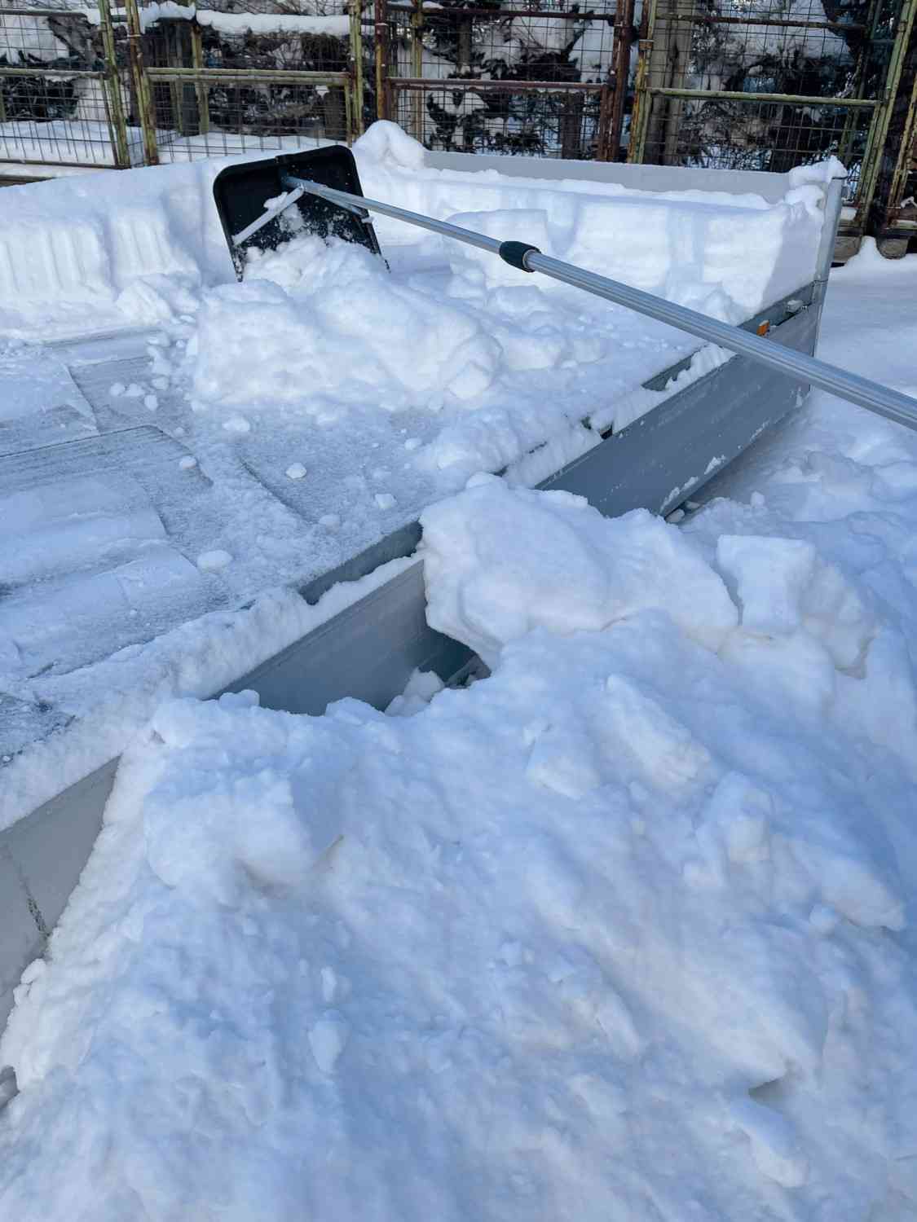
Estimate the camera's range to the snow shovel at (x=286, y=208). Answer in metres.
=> About 3.256 m.
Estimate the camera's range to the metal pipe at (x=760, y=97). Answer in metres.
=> About 4.839 m.
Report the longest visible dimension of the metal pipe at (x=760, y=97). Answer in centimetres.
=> About 89.5 cm.
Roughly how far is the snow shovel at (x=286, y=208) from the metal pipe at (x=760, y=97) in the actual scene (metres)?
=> About 2.431 m.
